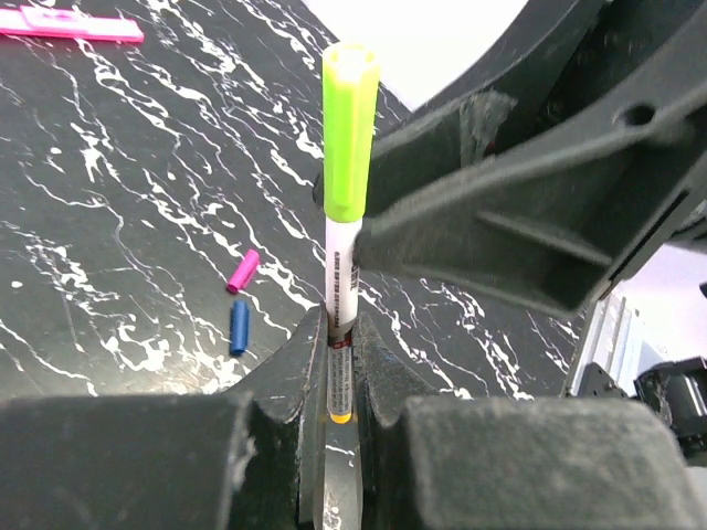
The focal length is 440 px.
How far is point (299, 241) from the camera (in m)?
0.429
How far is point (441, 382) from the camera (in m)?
0.423
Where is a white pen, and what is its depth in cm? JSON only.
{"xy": [344, 276], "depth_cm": 12.6}
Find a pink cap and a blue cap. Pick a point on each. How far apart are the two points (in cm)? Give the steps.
Pink cap: pixel (242, 271), depth ≈ 36.8 cm
Blue cap: pixel (239, 327), depth ≈ 34.1 cm
Gap in the image plane ≈ 4.4 cm
Depth gap = 36.8 - 34.1 = 2.7 cm
Total distance = √(gap in the image plane² + depth gap²) = √(4.4² + 2.7²) = 5.2 cm
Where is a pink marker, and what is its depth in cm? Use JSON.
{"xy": [72, 27], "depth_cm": 41.6}
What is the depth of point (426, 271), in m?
0.126
